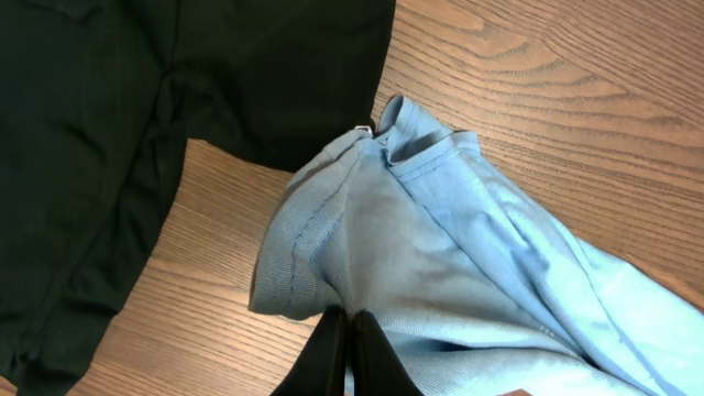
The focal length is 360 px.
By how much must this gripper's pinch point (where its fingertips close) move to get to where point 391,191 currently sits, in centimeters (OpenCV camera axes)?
(2.9, -3.9, 17.1)

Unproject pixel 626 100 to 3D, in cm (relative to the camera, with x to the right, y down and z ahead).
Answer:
(22.3, -8.0, 28.9)

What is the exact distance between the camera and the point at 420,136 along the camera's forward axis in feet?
0.89

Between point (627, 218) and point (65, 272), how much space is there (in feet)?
1.58

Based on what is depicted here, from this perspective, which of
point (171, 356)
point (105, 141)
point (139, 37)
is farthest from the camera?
point (171, 356)

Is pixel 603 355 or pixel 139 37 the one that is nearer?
pixel 139 37

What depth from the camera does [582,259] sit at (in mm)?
301

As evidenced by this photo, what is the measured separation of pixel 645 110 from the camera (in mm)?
291

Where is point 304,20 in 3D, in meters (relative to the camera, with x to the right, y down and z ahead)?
(-0.037, -0.135, 0.268)

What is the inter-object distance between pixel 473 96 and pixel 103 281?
1.131 ft

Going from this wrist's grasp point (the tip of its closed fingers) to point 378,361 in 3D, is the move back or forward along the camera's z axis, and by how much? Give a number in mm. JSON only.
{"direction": "back", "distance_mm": 30}

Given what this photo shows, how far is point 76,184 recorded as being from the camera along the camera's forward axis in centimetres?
28.3

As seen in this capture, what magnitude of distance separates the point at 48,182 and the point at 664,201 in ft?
1.69

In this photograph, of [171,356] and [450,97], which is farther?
[171,356]

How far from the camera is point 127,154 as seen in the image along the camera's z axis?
0.27 meters

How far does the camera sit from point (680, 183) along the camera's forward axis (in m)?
0.30

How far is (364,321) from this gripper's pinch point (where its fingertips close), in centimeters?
1.3

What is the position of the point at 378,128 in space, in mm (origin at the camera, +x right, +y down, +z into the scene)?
(20, -56, 282)

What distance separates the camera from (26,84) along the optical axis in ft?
0.88

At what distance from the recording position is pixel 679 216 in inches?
12.16

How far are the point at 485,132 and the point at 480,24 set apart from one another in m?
0.08

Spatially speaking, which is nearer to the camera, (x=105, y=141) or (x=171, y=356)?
(x=105, y=141)

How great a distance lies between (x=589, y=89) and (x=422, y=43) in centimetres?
14.1

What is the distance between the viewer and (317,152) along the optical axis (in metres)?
0.29

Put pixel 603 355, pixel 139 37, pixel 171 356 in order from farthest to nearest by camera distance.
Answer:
pixel 171 356 → pixel 603 355 → pixel 139 37

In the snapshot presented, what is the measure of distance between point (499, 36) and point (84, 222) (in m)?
0.36

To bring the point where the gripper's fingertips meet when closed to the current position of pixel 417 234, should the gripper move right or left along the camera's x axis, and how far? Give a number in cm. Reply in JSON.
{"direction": "right", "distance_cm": 4.8}
